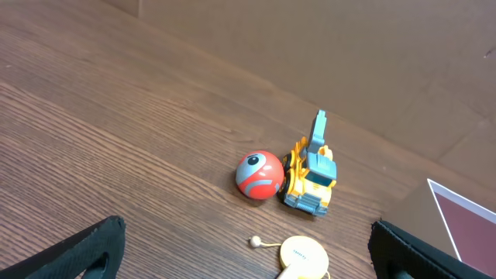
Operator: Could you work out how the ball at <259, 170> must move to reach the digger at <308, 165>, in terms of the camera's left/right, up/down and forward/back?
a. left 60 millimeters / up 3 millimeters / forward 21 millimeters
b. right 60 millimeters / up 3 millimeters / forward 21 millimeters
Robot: b.
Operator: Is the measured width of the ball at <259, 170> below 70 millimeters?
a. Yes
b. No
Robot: a.
